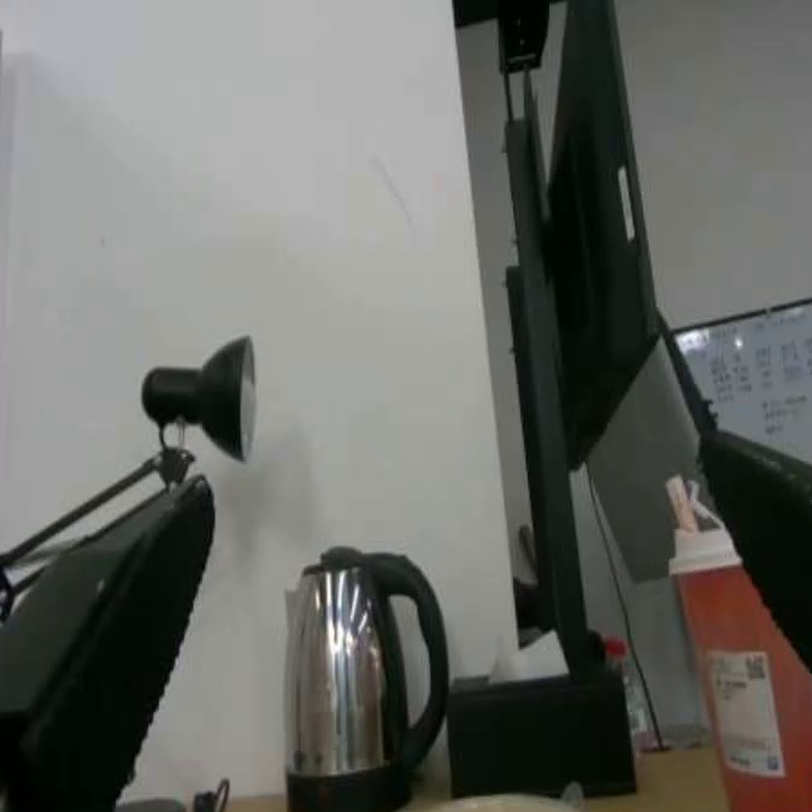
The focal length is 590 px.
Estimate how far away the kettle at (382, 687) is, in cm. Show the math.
True size ≈ 19.8 cm
Opposite edges: (284, 687), (448, 687)
Size in pixels = 448 - 284 = 164 px
Distance = focal length · true size / size in pixels = 590 · 19.8 / 164 = 71.2 cm
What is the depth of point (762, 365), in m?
2.459
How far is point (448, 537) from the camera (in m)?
0.789
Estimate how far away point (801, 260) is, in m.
2.498
